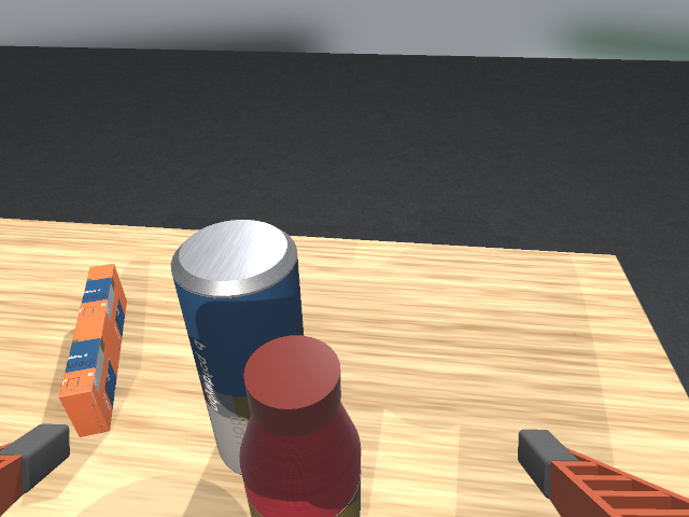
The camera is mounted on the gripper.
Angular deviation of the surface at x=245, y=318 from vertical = 0°
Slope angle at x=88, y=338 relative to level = 0°
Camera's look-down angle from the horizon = 36°
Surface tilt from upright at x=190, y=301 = 0°
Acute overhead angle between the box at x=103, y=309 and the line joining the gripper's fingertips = 76°
